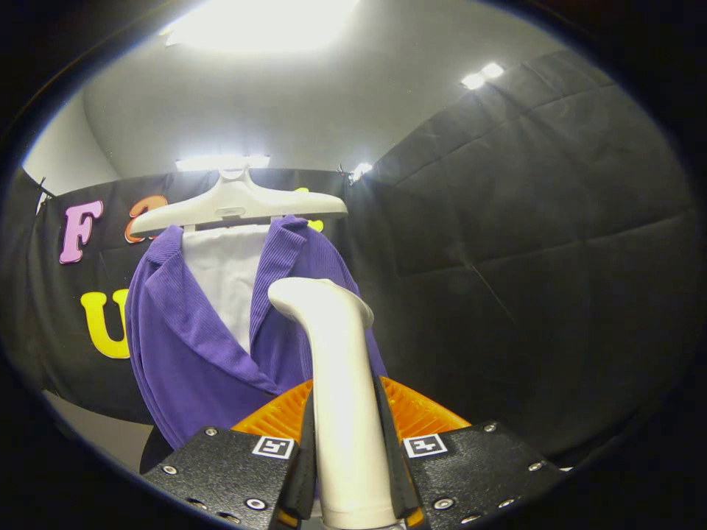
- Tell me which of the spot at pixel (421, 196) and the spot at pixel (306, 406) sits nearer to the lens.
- the spot at pixel (306, 406)
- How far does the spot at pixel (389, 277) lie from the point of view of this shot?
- 0.894m
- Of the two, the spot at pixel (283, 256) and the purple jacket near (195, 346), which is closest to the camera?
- the purple jacket near (195, 346)
